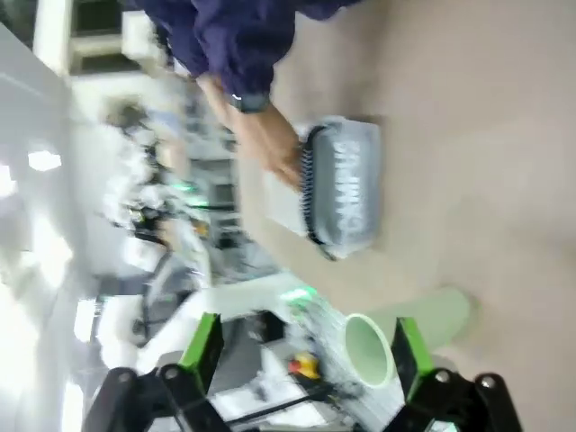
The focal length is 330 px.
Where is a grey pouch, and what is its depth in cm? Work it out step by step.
Position in the image: (340, 148)
Opposite edges: (341, 119), (341, 256)
Apparent size = 256 - 119 = 137 px
Real size ≈ 20.9 cm
Distance = focal length × real size / apparent size = 330 × 20.9 / 137 = 50.3 cm
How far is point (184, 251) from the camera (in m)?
3.090
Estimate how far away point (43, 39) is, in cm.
375.1
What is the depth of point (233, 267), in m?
2.695
